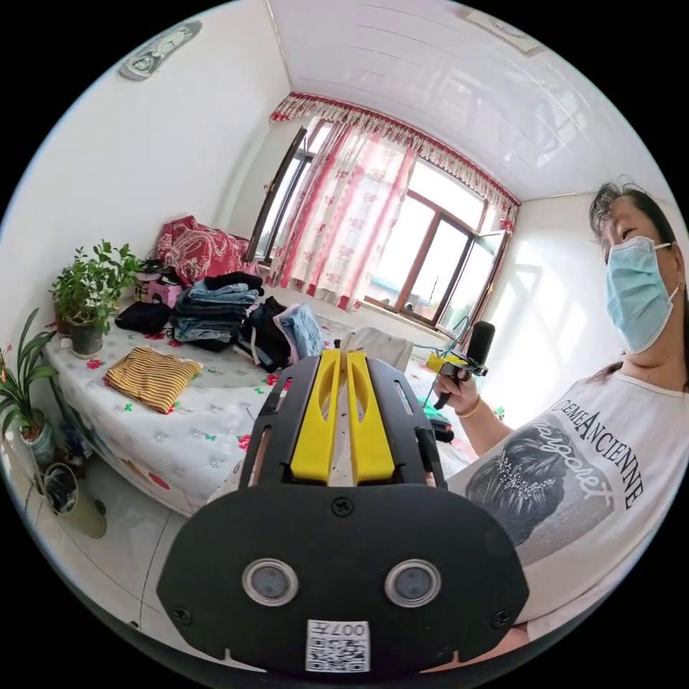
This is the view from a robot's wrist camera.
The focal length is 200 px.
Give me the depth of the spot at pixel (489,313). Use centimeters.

roughly 233.6 centimeters

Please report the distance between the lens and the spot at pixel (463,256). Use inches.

roughly 103.1 inches

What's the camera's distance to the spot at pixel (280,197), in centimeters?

roughly 216.6 centimeters

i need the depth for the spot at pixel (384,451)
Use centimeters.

roughly 6.7 centimeters

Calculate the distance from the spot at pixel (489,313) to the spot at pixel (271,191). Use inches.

roughly 120.8 inches

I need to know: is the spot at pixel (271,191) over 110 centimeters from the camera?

yes

